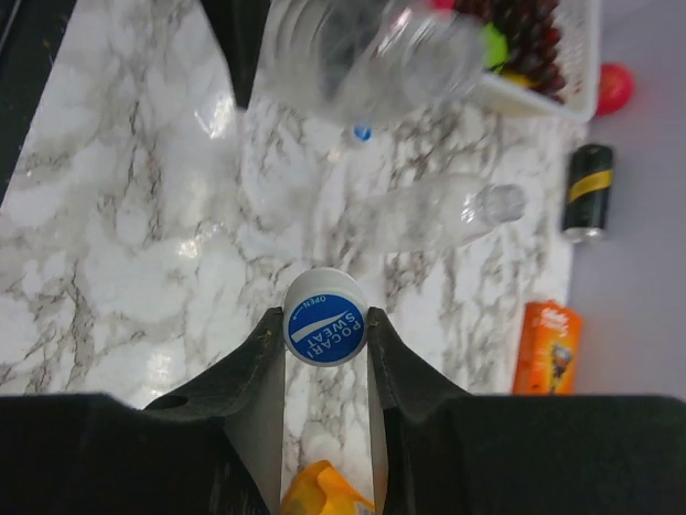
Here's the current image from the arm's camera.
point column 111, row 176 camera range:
15 inches.
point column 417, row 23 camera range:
6 inches.
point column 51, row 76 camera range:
14 inches.
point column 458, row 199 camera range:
14 inches.
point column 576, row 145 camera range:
28 inches.
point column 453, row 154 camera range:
22 inches.
